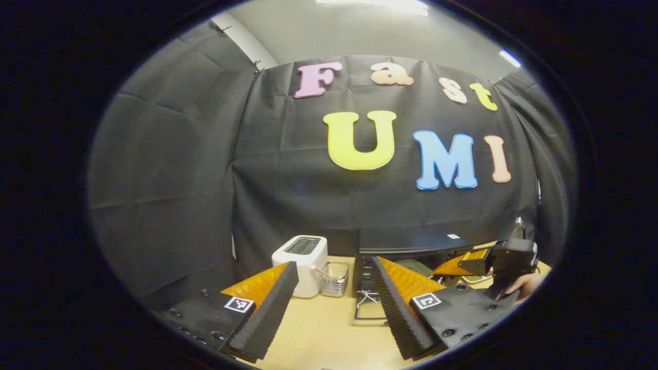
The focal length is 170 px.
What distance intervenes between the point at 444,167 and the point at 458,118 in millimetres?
377

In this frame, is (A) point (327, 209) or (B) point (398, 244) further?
(A) point (327, 209)

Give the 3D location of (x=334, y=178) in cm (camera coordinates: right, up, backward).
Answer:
(2.6, 5.4, -73.5)

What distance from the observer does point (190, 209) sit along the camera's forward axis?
1.637ft

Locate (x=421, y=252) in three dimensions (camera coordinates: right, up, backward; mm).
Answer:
(238, -188, -347)

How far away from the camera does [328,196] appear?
0.741 metres

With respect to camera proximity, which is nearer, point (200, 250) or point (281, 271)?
point (281, 271)

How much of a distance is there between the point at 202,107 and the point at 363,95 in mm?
849

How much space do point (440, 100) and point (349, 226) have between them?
944 mm

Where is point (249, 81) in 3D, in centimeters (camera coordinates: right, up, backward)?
(-58.7, 89.9, -85.9)

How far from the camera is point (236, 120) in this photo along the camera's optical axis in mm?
794

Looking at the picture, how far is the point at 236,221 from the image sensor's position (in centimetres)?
81.1

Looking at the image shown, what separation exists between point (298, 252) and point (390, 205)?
460 mm

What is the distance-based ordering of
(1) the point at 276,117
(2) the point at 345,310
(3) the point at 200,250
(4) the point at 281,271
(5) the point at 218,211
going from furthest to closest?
(1) the point at 276,117 → (5) the point at 218,211 → (3) the point at 200,250 → (2) the point at 345,310 → (4) the point at 281,271

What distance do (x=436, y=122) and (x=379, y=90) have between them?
36.7cm

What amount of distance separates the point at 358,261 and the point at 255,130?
89.2 cm

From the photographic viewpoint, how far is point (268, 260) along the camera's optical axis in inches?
31.10

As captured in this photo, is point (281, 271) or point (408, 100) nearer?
point (281, 271)

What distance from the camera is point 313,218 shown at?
0.754m

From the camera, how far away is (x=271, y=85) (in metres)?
0.856

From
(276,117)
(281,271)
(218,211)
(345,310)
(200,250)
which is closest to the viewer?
(281,271)

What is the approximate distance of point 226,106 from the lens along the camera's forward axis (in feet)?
2.292

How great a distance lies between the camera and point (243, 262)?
80.6 cm
